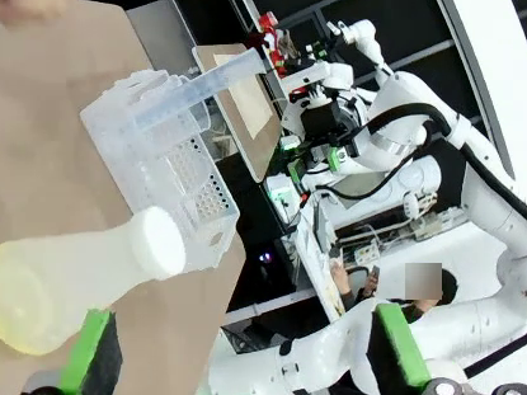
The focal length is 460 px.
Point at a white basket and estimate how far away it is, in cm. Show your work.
Position in the image: (154, 172)
Edge pixels: (124, 80), (221, 254)
Size in the image = √((221 − 124)² + (254 − 80)²) = 199 px
Actual size ≈ 29.0 cm
Distance from the camera = focal length × actual size / size in the image = 460 × 29.0 / 199 = 67.0 cm
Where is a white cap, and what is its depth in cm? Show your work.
Position in the image: (156, 241)
Edge pixels: (141, 211), (173, 275)
Size in the image = √((173 − 141)² + (275 − 211)²) = 72 px
Actual size ≈ 5.0 cm
Distance from the camera = focal length × actual size / size in the image = 460 × 5.0 / 72 = 31.9 cm
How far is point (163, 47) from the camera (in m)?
3.87
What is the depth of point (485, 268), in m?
3.75
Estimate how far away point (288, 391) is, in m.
0.83
